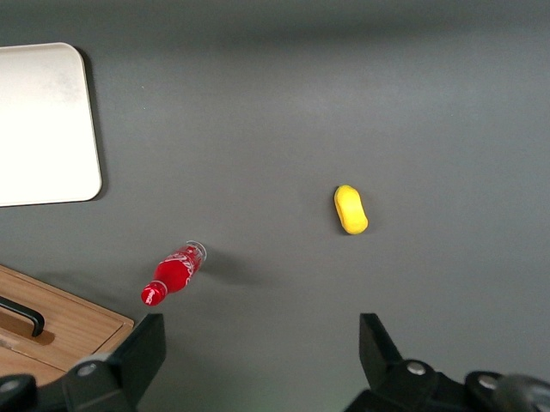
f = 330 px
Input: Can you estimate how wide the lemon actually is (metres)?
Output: Approx. 0.044 m.
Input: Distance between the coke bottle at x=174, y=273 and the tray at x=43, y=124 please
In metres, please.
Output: Approx. 0.364 m.
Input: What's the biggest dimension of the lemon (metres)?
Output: Approx. 0.087 m.
